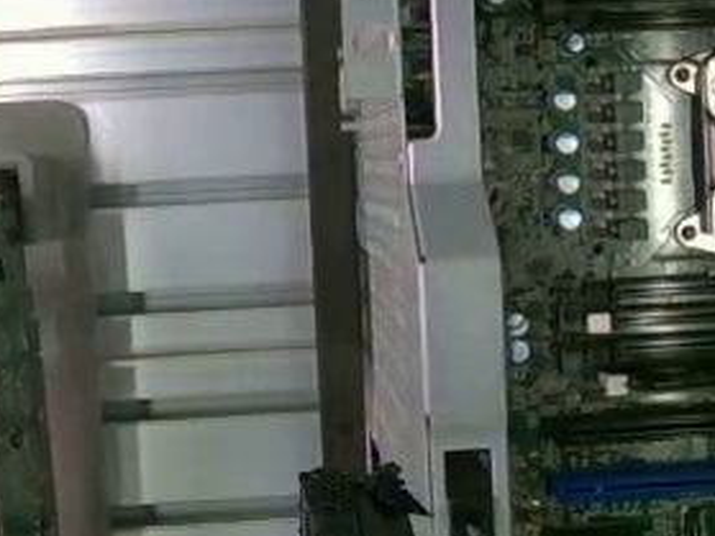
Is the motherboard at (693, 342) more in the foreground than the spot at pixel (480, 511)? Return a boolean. False
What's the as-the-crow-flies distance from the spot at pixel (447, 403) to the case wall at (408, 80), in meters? 0.070 meters
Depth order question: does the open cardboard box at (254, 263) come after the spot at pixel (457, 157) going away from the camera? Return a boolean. No open cardboard box in this image
